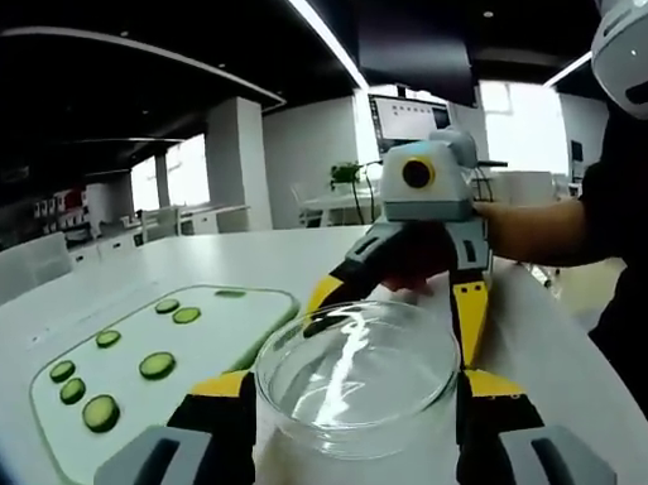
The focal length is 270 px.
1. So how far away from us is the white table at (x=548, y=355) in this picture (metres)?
0.122 metres.
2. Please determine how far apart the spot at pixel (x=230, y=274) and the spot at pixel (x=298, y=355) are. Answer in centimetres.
29.8 centimetres.
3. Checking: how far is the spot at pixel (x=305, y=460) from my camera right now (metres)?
0.096 metres.
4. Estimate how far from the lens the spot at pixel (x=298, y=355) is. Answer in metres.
0.149 metres.
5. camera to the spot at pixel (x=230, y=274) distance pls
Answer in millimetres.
413 millimetres.
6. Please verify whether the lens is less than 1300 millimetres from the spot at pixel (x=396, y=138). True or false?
True.
